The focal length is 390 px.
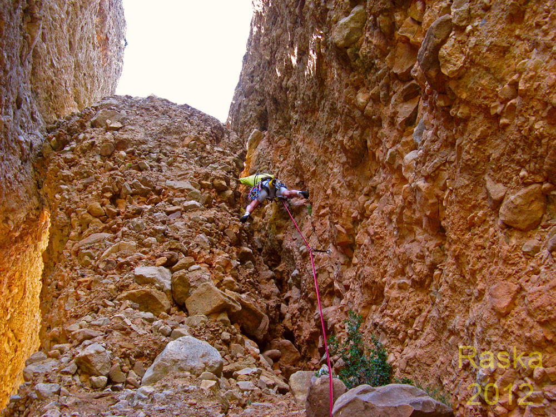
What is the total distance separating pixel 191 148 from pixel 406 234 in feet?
21.3

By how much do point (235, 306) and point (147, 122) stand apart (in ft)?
20.6

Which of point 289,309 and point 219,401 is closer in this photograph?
point 219,401

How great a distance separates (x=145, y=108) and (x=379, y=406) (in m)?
9.80

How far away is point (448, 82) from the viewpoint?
3.39 metres

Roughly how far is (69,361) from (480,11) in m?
5.12

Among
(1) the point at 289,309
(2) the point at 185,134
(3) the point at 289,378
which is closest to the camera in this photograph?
(3) the point at 289,378

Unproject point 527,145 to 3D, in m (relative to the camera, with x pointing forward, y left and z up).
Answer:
(2.67, -1.69, 0.43)

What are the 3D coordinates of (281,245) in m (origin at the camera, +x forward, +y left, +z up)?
(8.20, -0.08, -0.77)

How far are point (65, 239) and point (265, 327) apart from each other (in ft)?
13.2

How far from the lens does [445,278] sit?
352 centimetres

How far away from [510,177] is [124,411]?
12.3 ft

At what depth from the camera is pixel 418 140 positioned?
4.20m

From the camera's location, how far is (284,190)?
26.1 feet

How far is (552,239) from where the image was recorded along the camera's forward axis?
2418 millimetres

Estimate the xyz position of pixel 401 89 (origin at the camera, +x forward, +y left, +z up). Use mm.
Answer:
(4590, -1432, 1387)

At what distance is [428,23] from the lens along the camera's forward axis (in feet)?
12.9

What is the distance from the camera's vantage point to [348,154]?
6.02 metres

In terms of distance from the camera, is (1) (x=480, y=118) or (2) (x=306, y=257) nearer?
(1) (x=480, y=118)

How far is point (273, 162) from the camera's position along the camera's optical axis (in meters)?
9.41

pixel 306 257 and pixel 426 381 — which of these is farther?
pixel 306 257

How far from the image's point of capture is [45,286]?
6617 mm

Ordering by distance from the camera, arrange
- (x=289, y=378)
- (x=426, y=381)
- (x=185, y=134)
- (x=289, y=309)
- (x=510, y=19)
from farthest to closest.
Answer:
(x=185, y=134) > (x=289, y=309) > (x=289, y=378) > (x=426, y=381) > (x=510, y=19)
